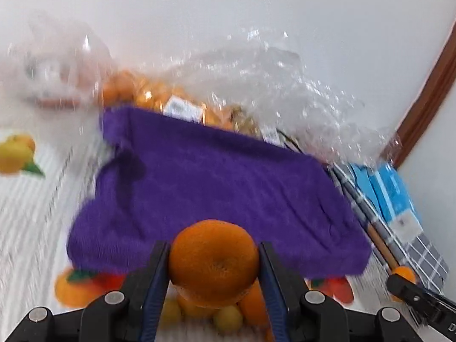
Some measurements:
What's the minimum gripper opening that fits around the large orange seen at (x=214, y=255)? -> 37 millimeters
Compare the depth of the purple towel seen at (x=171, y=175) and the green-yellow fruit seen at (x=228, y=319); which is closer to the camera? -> The green-yellow fruit
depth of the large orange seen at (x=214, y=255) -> 100 millimeters
